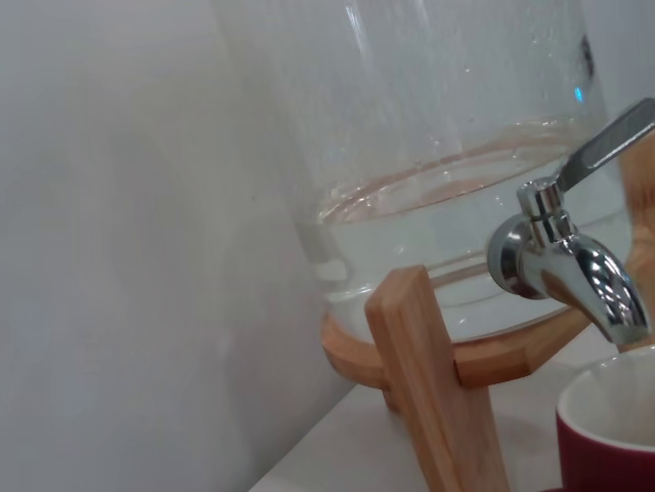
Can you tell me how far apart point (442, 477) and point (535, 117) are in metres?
0.168

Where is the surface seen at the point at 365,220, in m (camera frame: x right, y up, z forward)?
(0.018, 0.011, 0.250)

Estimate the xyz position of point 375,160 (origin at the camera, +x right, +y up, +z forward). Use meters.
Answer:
(0.030, 0.048, 0.338)

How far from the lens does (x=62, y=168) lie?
320mm

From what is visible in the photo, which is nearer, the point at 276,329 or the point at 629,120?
the point at 629,120

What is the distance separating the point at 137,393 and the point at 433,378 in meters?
0.190

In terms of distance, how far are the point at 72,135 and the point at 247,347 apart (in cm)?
16.9

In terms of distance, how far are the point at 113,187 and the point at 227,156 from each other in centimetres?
8.5

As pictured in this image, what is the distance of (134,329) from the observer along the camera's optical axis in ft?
1.138

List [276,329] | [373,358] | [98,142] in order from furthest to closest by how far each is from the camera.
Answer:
[276,329]
[98,142]
[373,358]

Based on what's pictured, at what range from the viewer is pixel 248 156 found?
0.414m

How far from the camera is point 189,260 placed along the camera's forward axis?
37.7cm

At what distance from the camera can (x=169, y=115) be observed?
0.370 metres

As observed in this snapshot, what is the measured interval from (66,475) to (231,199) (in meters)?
0.183

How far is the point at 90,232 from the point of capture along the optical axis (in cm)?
33.0

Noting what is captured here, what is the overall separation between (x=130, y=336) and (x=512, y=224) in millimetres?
217

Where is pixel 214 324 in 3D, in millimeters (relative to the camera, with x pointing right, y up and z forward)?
(-66, -47, 388)

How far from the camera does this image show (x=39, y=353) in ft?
1.010

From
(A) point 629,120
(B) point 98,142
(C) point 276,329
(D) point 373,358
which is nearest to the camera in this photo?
(A) point 629,120

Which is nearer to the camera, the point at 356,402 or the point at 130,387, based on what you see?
the point at 130,387

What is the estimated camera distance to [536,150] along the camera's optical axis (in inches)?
10.49

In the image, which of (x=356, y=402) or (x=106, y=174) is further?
(x=356, y=402)

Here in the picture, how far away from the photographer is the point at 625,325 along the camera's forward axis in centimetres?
19.5
